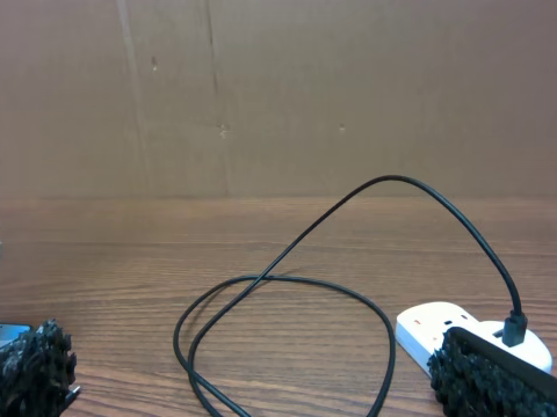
Prompt: How much more must the gripper move forward for its fingers to be level with the white power strip at <428, 319>? I need it in cm.
Response: 17.6

Prompt: how far r the fingers from the thin black charger connector at <515, 322>
I need it in cm.
Response: 21.6

Prompt: Relative to my fingertips, how far to the side is the white power strip at <428, 319>? I need it in cm. Count left as positive.
Response: -14.1

